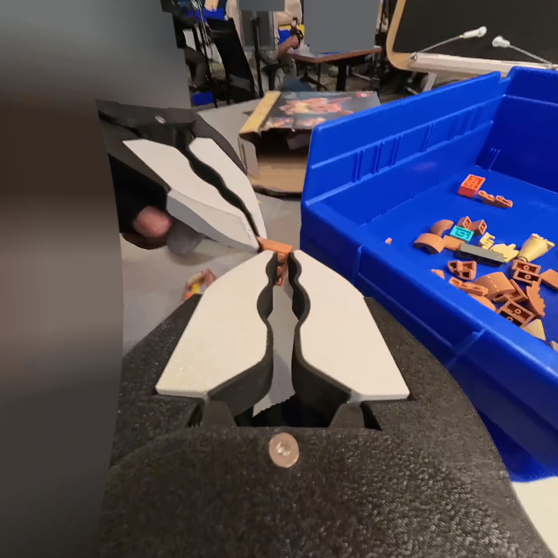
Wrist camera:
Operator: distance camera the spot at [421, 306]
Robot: 14.6 cm
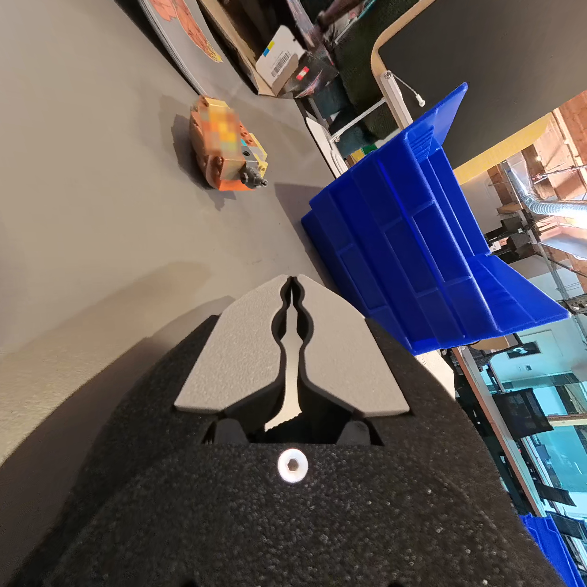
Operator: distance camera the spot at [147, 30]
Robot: 20.3 cm
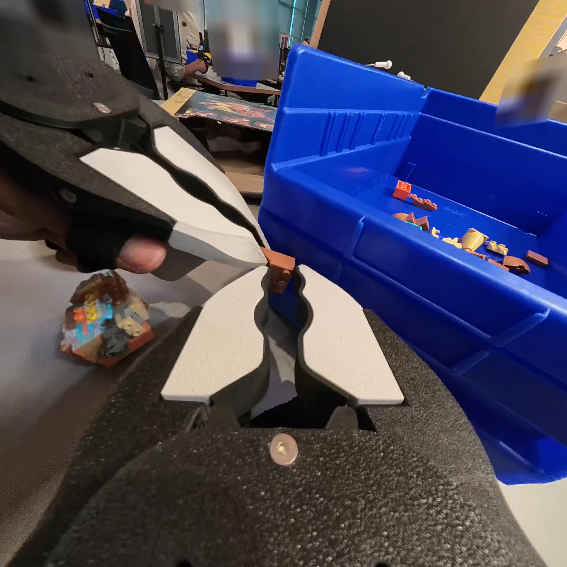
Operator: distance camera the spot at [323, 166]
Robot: 17.5 cm
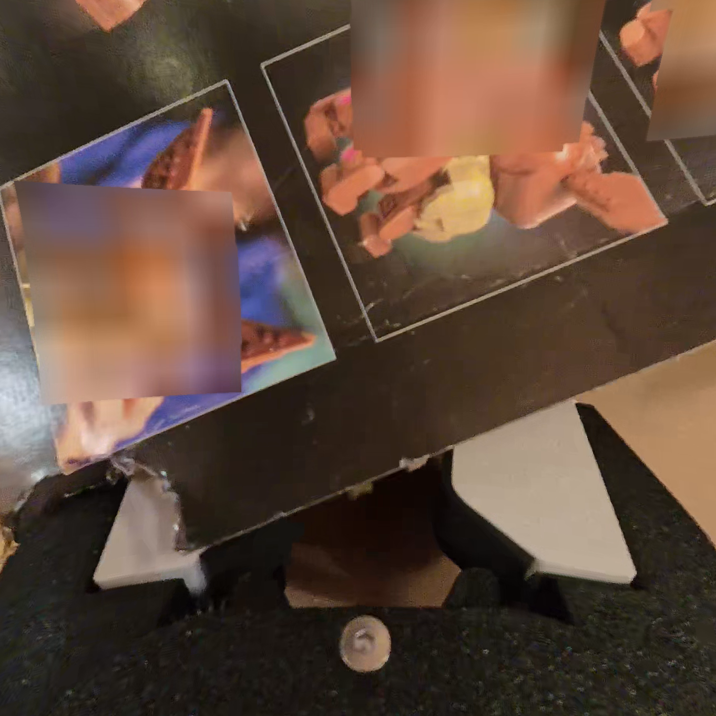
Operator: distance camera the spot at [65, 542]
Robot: 6.6 cm
